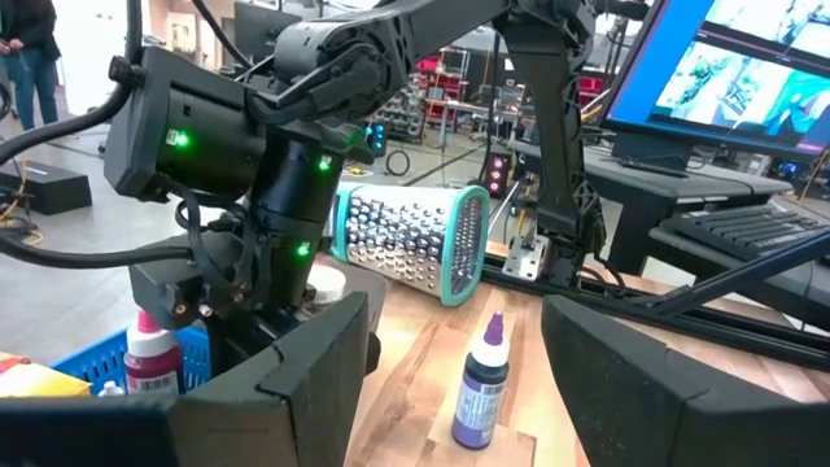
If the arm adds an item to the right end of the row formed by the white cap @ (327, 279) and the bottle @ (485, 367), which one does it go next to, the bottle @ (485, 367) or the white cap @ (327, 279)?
the bottle
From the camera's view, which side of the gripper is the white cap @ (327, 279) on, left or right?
left
